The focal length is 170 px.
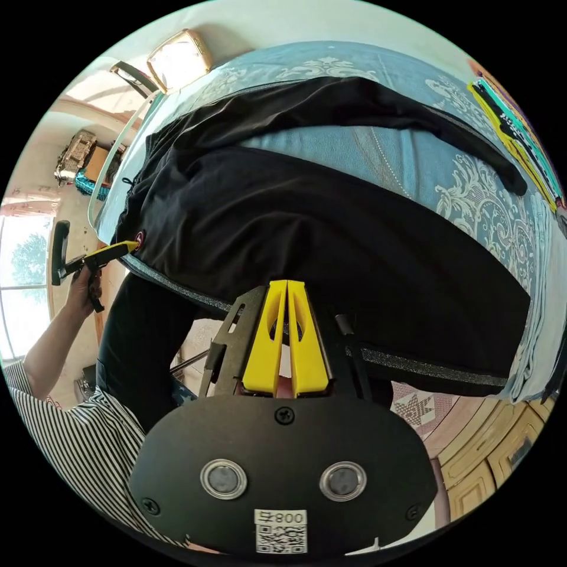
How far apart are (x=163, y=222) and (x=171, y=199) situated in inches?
2.02

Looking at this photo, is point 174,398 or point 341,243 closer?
point 341,243

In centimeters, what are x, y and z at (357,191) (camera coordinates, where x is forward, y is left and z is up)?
(17.9, -9.2, 12.6)

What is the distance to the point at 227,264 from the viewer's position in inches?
8.94

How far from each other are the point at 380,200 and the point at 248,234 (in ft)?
0.585

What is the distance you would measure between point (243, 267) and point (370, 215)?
17.8 cm

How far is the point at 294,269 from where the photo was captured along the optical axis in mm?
199

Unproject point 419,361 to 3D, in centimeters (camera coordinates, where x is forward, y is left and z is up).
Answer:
(16.0, -17.2, -9.2)

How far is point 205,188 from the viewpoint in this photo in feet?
0.813

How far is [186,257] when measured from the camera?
253mm

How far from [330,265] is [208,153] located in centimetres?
32.1

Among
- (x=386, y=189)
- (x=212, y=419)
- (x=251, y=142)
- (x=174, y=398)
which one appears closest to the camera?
(x=212, y=419)

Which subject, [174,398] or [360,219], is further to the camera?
[174,398]

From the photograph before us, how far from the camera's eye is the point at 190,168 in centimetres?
25.0

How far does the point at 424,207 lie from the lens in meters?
0.153

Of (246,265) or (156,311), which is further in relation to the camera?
(156,311)

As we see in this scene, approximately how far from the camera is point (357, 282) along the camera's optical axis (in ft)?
0.594

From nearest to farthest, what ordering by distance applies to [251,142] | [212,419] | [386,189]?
[212,419], [386,189], [251,142]

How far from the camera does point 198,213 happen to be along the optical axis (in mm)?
251

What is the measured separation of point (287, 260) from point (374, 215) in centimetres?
12.3

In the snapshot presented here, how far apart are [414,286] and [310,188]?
0.180m

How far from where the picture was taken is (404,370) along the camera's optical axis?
0.165 metres

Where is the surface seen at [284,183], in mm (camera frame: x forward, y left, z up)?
(204, 1, 149)
